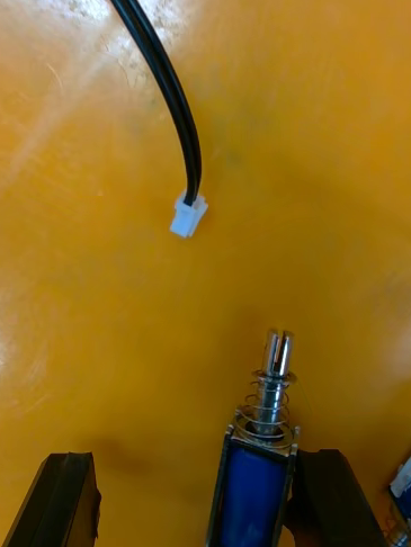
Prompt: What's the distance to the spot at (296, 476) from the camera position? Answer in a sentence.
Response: In camera coordinates, the spot at (296, 476) has a depth of 9.9 cm.

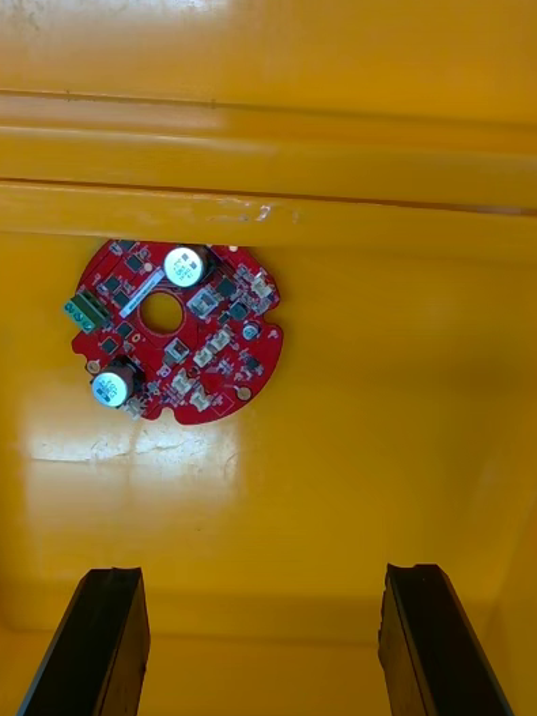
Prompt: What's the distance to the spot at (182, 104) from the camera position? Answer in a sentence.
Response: In camera coordinates, the spot at (182, 104) has a depth of 19.7 cm.

